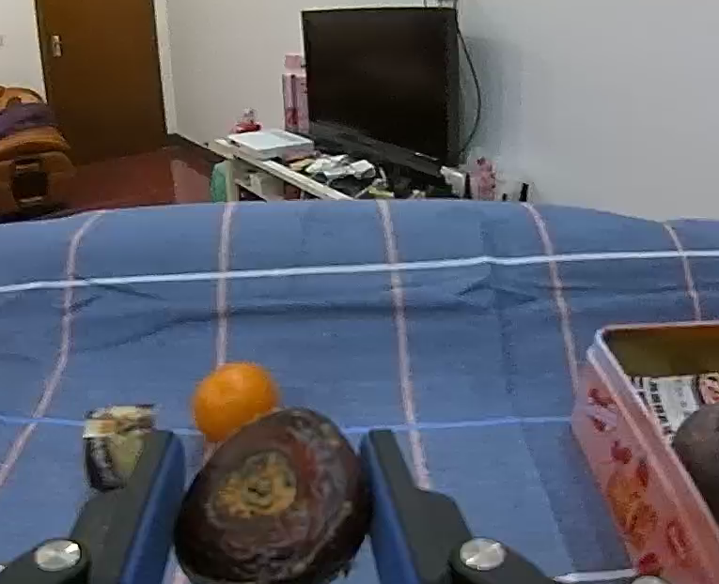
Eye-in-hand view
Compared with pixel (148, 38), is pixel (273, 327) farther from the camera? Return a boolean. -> false
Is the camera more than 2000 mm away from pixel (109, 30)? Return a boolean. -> true
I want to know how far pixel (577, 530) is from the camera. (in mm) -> 202
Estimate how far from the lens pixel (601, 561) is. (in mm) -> 187
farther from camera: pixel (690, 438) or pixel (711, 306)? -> pixel (711, 306)
